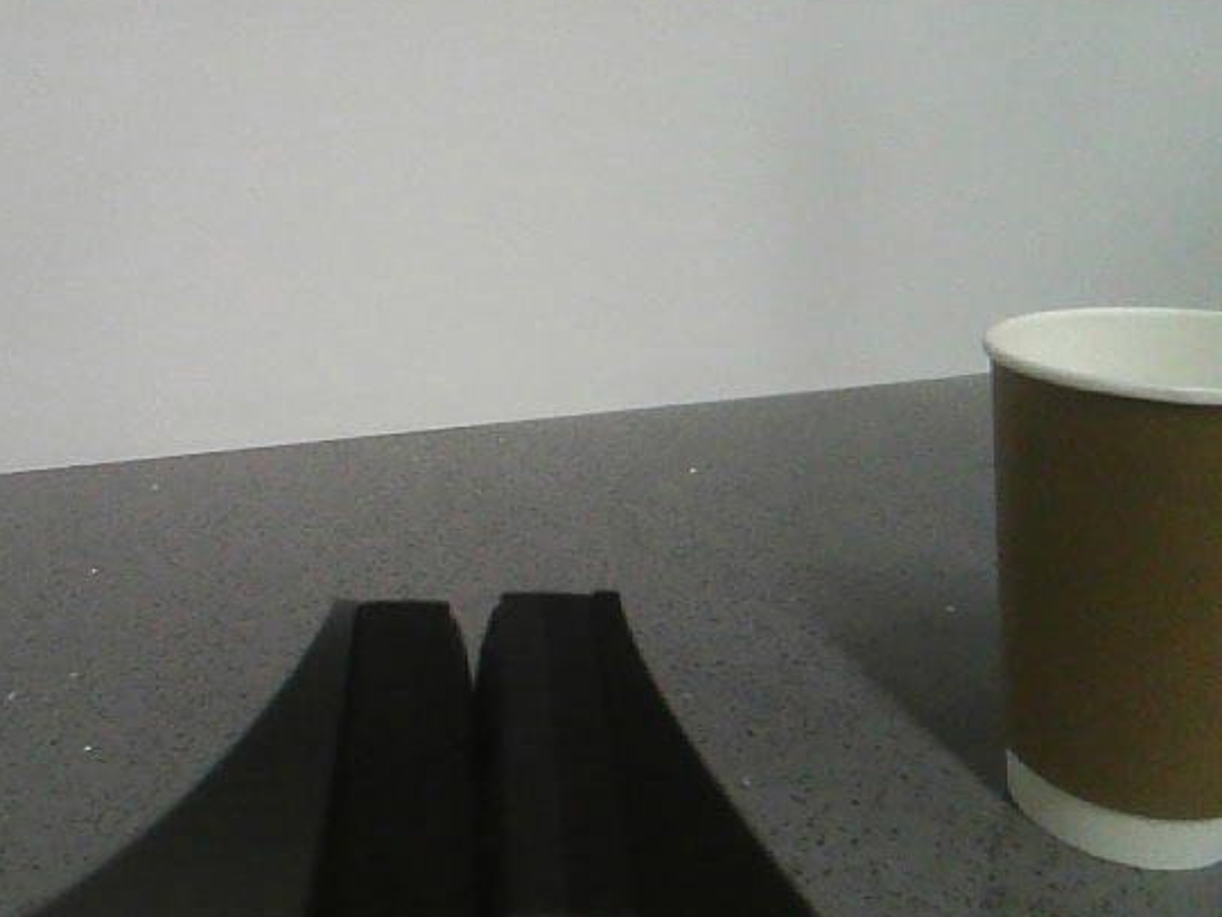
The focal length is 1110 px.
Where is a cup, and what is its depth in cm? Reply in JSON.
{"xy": [1114, 577], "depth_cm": 27.4}
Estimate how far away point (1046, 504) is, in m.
0.285
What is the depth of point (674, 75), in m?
0.670
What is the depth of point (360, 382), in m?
0.688
